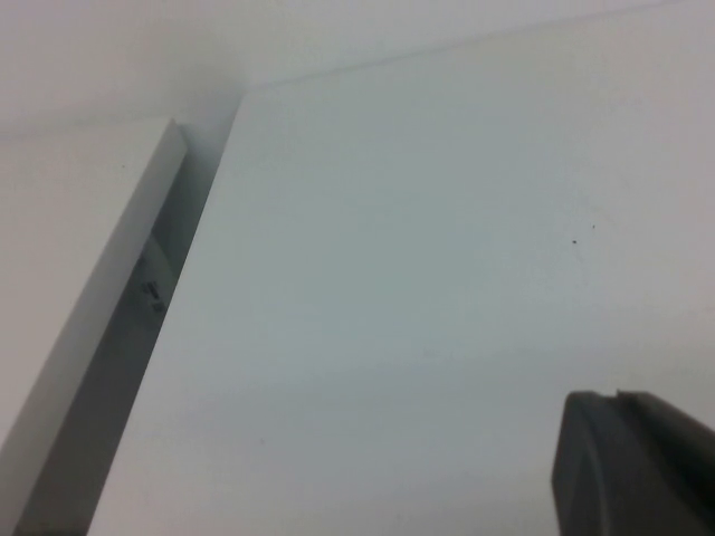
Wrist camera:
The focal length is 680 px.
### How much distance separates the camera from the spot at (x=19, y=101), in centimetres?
67.0 centimetres, roughly.

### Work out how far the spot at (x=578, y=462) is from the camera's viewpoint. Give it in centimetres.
It's 10.6 centimetres away.

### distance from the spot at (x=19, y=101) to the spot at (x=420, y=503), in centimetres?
That's roughly 60.0 centimetres.

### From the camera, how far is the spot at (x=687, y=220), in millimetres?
Around 334 millimetres.

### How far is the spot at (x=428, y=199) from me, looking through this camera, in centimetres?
Close to 41.2 centimetres.

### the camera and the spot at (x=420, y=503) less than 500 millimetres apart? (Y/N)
Y

